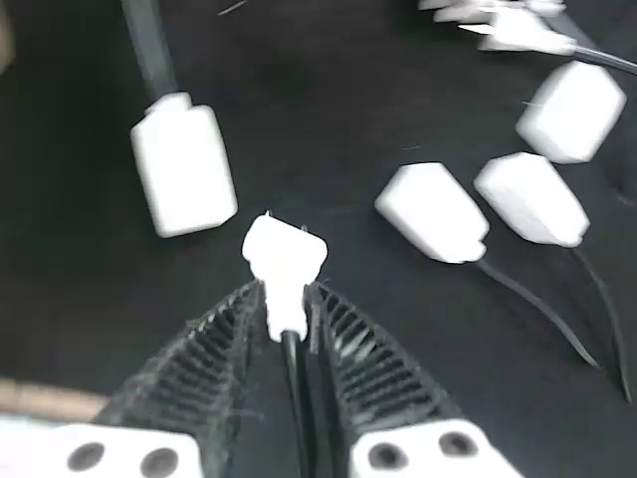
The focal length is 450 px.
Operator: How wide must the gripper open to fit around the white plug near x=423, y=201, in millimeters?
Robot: 37 mm.
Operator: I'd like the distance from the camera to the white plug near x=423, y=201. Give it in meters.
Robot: 0.224 m.
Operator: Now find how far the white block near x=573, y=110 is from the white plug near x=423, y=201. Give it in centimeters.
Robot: 10.6 cm.
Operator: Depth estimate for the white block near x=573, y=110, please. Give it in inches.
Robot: 9.8 in.
